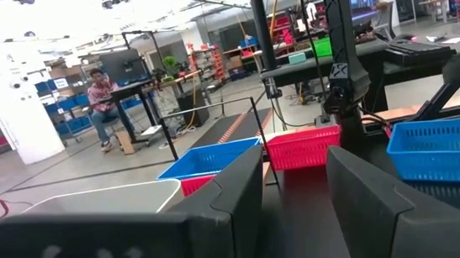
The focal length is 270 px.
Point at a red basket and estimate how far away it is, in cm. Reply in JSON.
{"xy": [298, 148], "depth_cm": 54.2}
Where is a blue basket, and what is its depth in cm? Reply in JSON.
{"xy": [203, 160], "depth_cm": 55.7}
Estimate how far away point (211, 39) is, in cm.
432.4
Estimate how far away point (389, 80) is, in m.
0.927
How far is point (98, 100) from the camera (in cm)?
346.8
